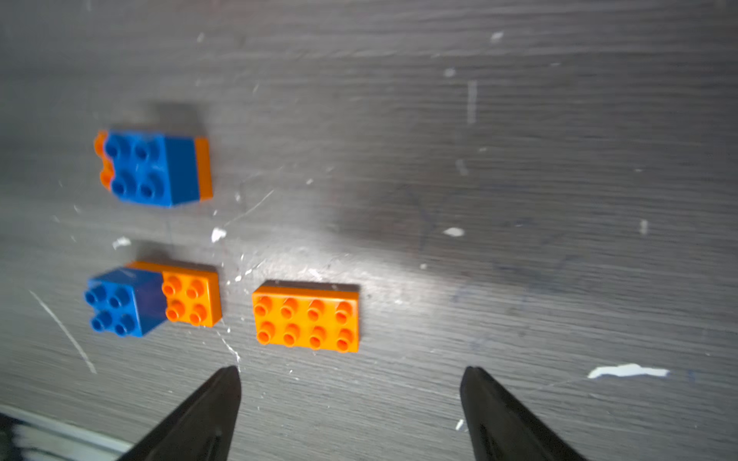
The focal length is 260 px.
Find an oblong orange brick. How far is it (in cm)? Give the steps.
Pixel: (306, 317)
Edges: (254, 313), (359, 319)
Apparent size = √((359 - 254)² + (319 - 313)²) = 105 px
Physical size ≈ 6.1 cm
Distance from the camera = focal length · physical size / apparent size = 260 · 6.1 / 105 = 15.1 cm
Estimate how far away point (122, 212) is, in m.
0.17
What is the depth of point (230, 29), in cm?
12.7
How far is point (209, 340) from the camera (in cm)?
18.0
